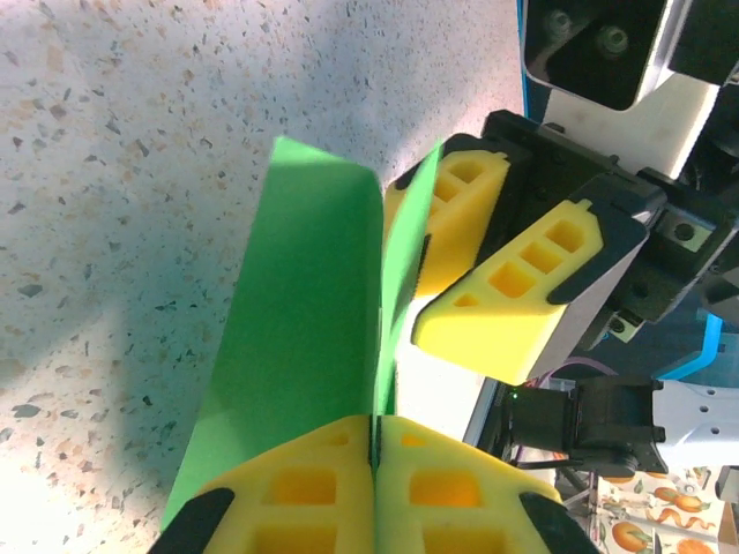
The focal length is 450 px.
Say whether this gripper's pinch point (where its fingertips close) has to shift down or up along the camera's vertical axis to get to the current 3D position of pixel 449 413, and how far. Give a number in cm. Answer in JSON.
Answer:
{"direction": "down", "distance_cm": 7.2}

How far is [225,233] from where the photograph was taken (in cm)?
14.6

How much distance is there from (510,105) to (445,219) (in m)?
0.41

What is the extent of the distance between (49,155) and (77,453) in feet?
0.23

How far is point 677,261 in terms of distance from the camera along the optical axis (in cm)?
15.1

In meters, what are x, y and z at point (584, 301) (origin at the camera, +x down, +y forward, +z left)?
(0.007, 0.126, -0.061)

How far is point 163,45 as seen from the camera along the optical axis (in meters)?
0.12

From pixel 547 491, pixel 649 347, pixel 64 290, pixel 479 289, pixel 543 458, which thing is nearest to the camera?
pixel 547 491

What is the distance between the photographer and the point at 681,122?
0.15m

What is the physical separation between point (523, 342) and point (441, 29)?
10.27 inches

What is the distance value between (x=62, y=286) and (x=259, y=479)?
0.236 ft

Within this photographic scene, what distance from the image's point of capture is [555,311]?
118 millimetres

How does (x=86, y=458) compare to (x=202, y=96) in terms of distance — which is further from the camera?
(x=202, y=96)

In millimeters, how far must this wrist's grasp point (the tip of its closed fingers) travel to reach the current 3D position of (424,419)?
221

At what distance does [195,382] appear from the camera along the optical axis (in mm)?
137

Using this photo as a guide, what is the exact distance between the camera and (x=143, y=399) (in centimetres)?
12.2

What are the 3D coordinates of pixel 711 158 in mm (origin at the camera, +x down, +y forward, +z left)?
(-50, 189, -146)

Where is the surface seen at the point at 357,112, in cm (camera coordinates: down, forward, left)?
(-7.8, 21.3, 0.6)

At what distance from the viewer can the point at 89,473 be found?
0.11 m

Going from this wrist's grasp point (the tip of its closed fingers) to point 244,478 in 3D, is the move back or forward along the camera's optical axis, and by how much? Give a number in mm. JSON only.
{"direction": "back", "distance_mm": 27}

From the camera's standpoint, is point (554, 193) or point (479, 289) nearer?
point (479, 289)

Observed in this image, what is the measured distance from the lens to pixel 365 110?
0.22 metres

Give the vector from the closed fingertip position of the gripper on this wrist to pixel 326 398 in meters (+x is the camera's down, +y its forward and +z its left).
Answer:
(-0.003, 0.022, 0.012)

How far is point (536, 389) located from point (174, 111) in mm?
443

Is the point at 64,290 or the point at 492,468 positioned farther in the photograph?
the point at 64,290

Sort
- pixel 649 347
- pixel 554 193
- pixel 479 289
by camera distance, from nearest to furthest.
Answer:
pixel 479 289, pixel 554 193, pixel 649 347
